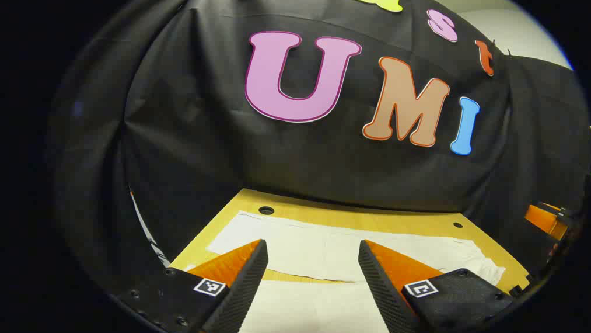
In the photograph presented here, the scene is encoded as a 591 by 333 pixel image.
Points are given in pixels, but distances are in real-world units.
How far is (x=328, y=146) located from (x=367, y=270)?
0.48 meters

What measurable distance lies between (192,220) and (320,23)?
0.90 meters

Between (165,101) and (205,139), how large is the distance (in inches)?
8.32

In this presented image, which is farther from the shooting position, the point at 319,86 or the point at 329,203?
the point at 329,203

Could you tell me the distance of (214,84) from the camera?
0.49 metres

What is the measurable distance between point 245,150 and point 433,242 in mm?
693

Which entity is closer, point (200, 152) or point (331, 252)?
point (331, 252)

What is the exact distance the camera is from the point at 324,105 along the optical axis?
0.50 metres

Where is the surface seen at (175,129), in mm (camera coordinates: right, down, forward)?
(-405, -132, 520)

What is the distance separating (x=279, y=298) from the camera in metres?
0.26

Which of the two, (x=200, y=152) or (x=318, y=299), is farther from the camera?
(x=200, y=152)

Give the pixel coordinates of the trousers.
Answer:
[317, 310]

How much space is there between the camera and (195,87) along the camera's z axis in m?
0.49

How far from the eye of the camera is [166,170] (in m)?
0.55

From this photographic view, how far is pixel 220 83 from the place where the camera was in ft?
1.61

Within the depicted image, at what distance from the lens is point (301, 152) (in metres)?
0.57

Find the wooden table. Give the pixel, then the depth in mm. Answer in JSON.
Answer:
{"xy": [352, 218], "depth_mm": 575}

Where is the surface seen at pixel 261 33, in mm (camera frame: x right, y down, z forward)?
(-121, -452, 425)

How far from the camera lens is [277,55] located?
1.489ft
